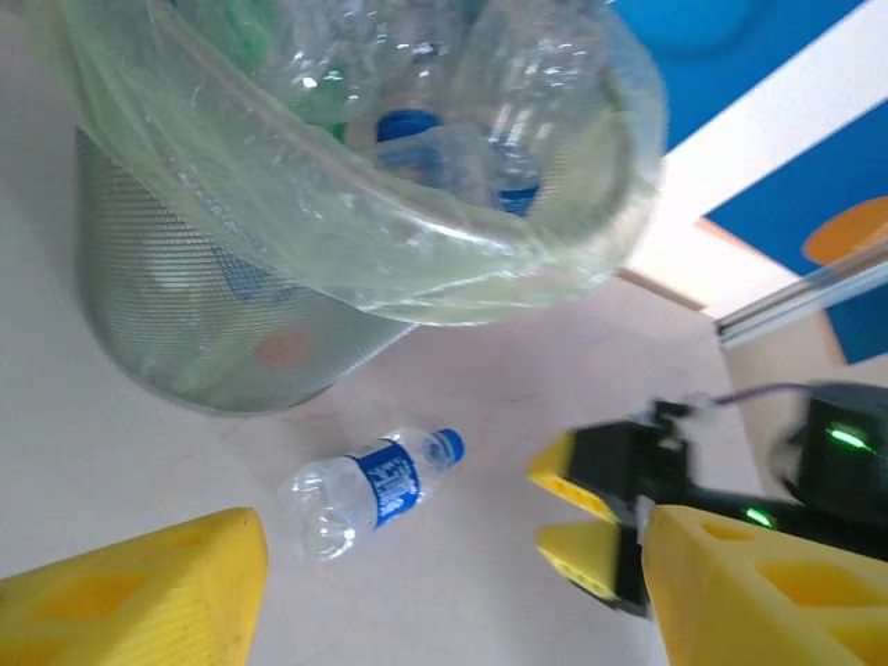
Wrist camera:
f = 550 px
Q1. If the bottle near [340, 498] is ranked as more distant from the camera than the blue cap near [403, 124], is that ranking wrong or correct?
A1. correct

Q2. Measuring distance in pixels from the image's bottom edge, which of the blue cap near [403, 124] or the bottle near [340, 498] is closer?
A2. the bottle

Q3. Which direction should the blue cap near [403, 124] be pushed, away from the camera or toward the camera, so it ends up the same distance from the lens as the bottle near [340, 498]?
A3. away from the camera

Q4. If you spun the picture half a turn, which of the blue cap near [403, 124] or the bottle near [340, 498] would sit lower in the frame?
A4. the blue cap

